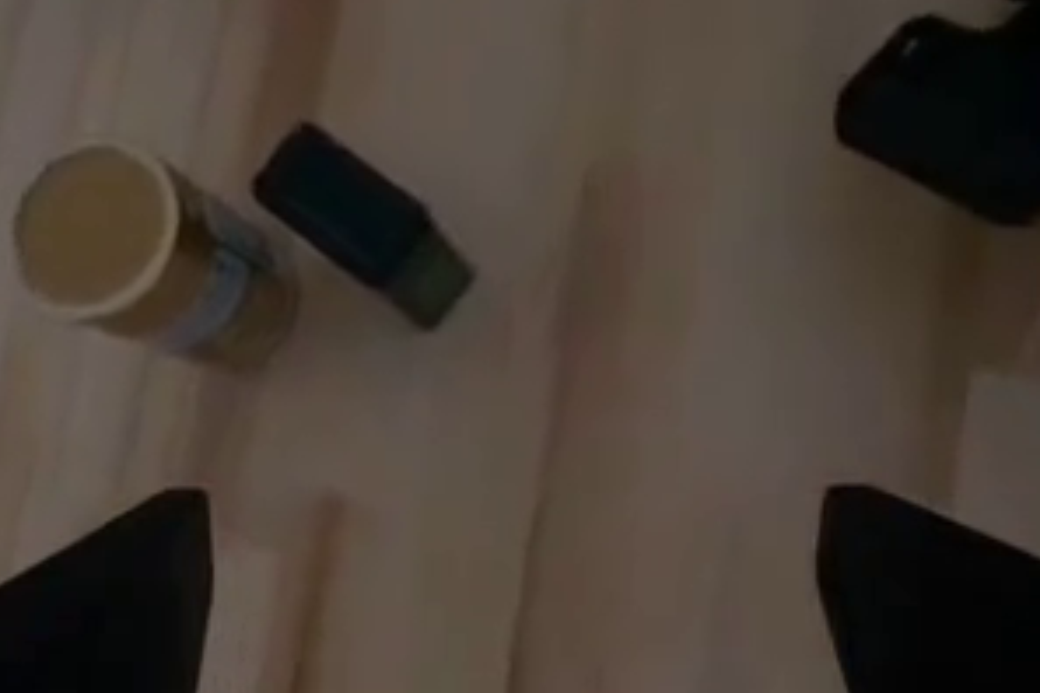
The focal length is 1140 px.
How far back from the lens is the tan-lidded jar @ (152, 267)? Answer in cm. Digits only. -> 34.2
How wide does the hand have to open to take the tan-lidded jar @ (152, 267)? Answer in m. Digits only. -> 0.053
